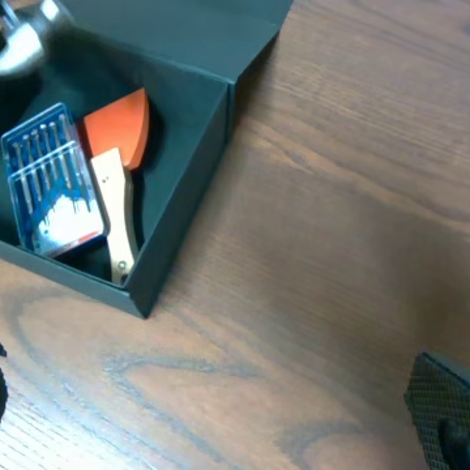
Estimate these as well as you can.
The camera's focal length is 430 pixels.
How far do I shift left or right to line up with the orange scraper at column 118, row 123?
left by 7.4 centimeters
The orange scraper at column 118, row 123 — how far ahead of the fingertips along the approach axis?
29.8 centimeters
